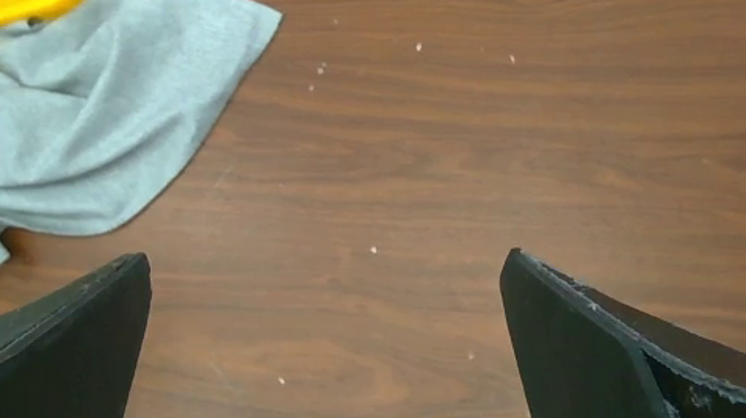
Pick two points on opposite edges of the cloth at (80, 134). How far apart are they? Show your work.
Real span ≈ 23.4 cm
Edge pixels: (8, 25), (133, 214)
Span in pixels = √((133 - 8)² + (214 - 25)²) = 227 px
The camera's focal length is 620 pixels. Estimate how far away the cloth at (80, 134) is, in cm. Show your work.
Distance from the camera = focal length · real span / span in pixels = 620 · 23.4 / 227 = 63.9 cm
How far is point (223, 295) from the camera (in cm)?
56.6
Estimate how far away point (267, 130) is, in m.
0.59
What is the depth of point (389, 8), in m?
0.59
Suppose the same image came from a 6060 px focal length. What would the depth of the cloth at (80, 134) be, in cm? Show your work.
Distance from the camera = focal length · real span / span in pixels = 6060 · 23.4 / 227 = 624.7 cm
